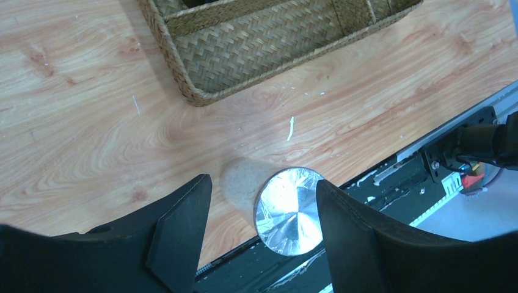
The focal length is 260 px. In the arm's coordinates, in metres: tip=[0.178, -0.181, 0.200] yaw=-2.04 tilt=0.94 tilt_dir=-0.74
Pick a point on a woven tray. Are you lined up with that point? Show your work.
Woven tray: at (233, 42)
Spot straight below the gripper: (211, 165)
Error right in the picture ≈ 0.021 m
Error up in the picture ≈ 0.155 m
Picture right, in the arm's axes = (cos(yaw), sin(yaw)) = (cos(-2.04), sin(-2.04)) = (-0.452, -0.892)
Picture up, in the arm's axes = (-sin(yaw), cos(yaw)) = (0.892, -0.452)
Move = error right · picture right + error up · picture up = 0.021 · (-0.452, -0.892) + 0.155 · (0.892, -0.452) = (0.129, -0.089) m
Goal = tip + move = (0.178, -0.181) + (0.129, -0.089) = (0.307, -0.270) m
Length of the move = √(0.129² + (-0.089)²) = 0.157 m
Lined up (within 0.02 m)? 0.157 ≥ 0.02, so no
